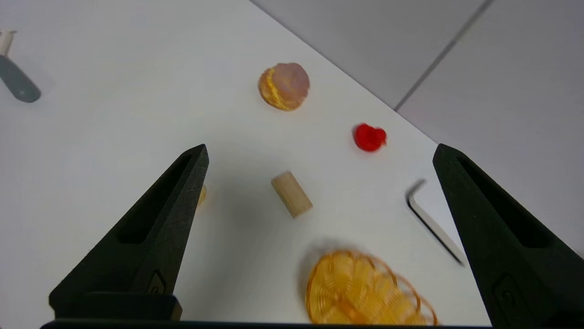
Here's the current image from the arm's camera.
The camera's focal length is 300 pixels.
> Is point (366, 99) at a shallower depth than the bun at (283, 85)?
No.
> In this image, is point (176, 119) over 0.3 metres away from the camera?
Yes.
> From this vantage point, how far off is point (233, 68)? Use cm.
51.0 centimetres.
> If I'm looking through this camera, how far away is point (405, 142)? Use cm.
51.8 centimetres.
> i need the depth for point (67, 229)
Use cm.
34.8 centimetres.
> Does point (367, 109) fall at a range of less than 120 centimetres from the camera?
Yes.
